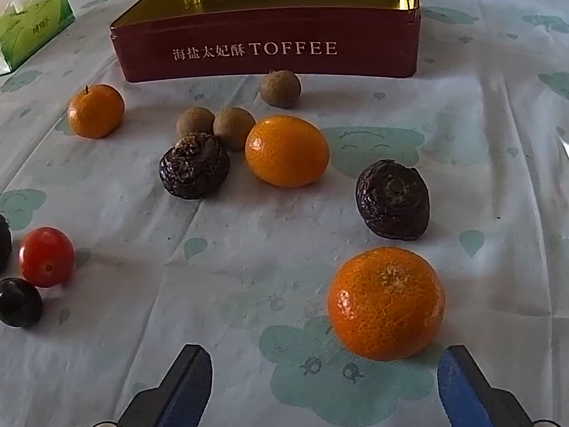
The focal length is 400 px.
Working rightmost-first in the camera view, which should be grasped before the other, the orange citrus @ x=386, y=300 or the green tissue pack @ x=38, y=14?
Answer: the orange citrus
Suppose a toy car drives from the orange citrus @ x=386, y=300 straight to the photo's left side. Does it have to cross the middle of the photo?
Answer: yes
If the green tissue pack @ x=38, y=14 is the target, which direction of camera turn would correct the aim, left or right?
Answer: left
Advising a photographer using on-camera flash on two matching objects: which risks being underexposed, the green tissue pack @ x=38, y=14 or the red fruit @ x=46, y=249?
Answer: the green tissue pack
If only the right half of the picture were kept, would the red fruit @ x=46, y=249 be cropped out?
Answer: yes
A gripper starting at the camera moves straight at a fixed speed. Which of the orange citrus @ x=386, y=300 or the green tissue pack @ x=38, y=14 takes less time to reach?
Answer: the orange citrus
